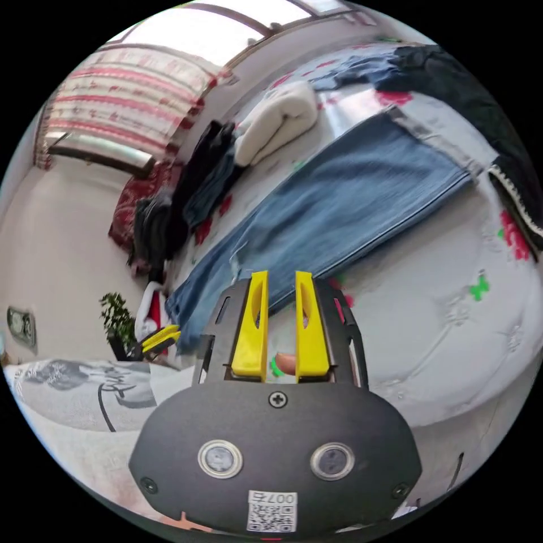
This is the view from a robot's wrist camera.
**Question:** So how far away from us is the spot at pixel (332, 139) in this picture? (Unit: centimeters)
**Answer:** About 24.9 centimeters

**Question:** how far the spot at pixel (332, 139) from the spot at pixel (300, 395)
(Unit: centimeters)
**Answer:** About 41.0 centimeters

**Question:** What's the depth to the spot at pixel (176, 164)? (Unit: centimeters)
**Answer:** About 128.6 centimeters

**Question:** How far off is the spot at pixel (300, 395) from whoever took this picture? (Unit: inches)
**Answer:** About 1.8 inches

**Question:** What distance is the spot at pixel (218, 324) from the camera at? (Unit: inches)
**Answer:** About 3.1 inches

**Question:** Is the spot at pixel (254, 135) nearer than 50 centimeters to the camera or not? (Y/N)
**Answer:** Y

